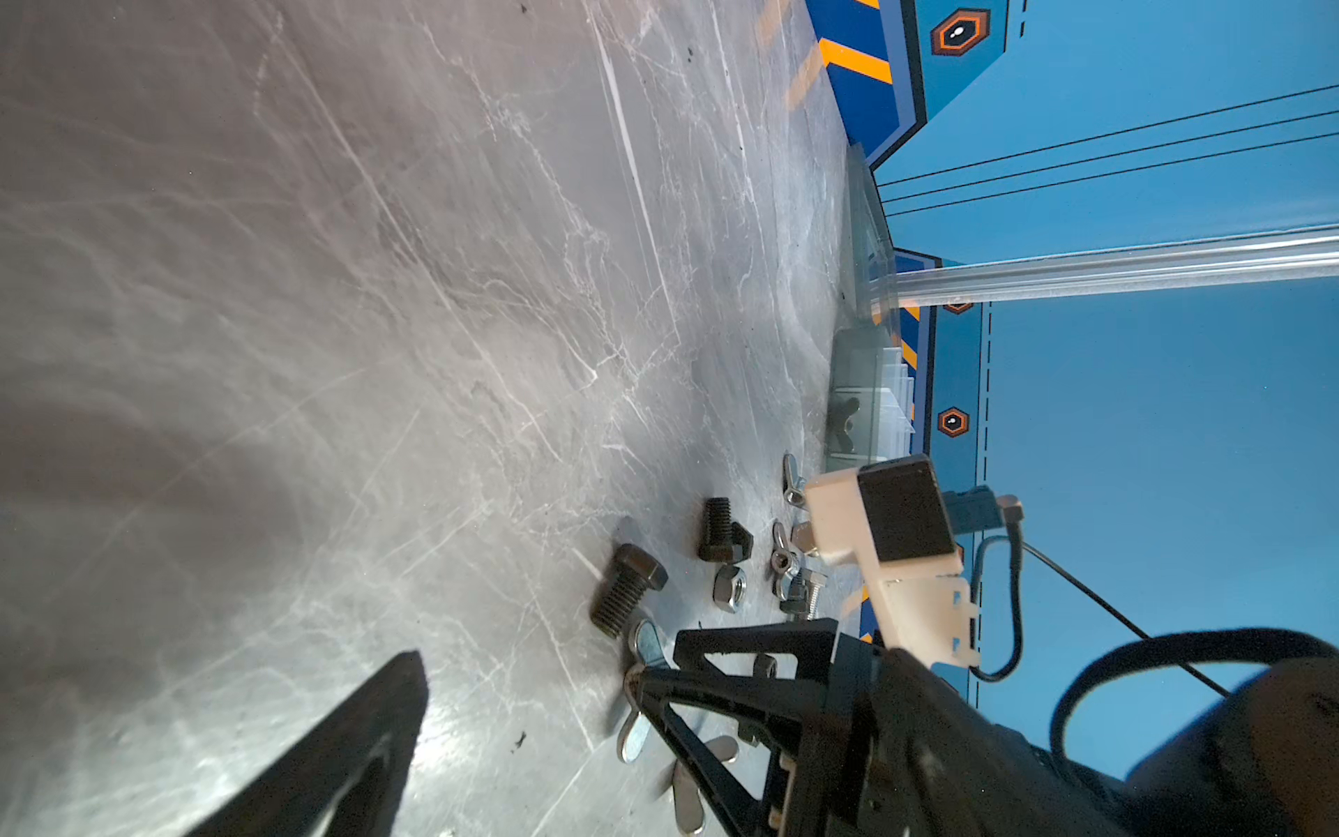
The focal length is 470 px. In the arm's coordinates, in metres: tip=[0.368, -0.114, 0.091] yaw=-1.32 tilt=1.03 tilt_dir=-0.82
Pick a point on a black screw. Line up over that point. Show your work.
Black screw: at (639, 573)
Spot straight below the gripper: (427, 589)
Gap right in the image: about 0.082 m
Gap up in the image: about -0.017 m (as if seen from straight overhead; perspective puts the point's pixel above the landing spot)
Image right, in the arm's axes = (cos(yaw), sin(yaw)) = (cos(-1.32), sin(-1.32)) = (0.248, -0.969)
Image up, in the arm's axes = (-sin(yaw), cos(yaw)) = (0.969, 0.248)
Move = gap right * image right + gap up * image up = 0.082 * (0.248, -0.969) + (-0.017) * (0.969, 0.248) = (0.004, -0.084) m
New position = tip + move = (0.368, -0.114) + (0.004, -0.084) = (0.372, -0.198) m
Distance to move = sqrt(0.004^2 + (-0.084)^2) = 0.084 m
Lined up already (within 0.02 m)? 0.084 >= 0.02, so no
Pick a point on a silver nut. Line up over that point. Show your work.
Silver nut: at (727, 588)
Spot straight below the gripper: (427, 589)
Gap right in the image: about 0.186 m
Gap up in the image: about -0.060 m
Image right, in the arm's axes = (cos(yaw), sin(yaw)) = (cos(-1.32), sin(-1.32)) = (0.248, -0.969)
Image up, in the arm's axes = (-sin(yaw), cos(yaw)) = (0.969, 0.248)
Move = gap right * image right + gap up * image up = 0.186 * (0.248, -0.969) + (-0.060) * (0.969, 0.248) = (-0.012, -0.195) m
New position = tip + move = (0.368, -0.114) + (-0.012, -0.195) = (0.356, -0.309) m
Distance to move = sqrt((-0.012)^2 + (-0.195)^2) = 0.195 m
Lined up already (within 0.02 m)? 0.195 >= 0.02, so no
